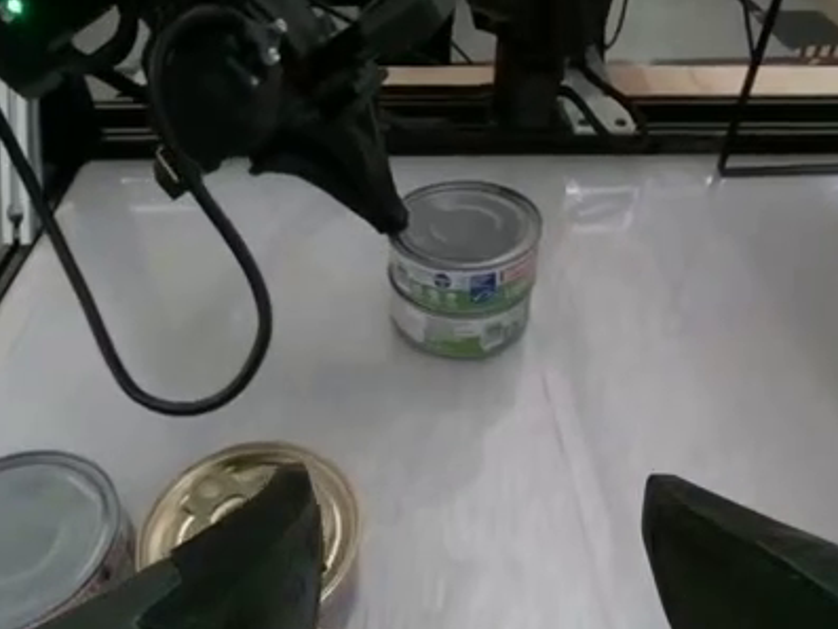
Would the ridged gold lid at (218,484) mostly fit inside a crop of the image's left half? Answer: yes
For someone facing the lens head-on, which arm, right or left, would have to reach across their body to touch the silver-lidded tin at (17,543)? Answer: left
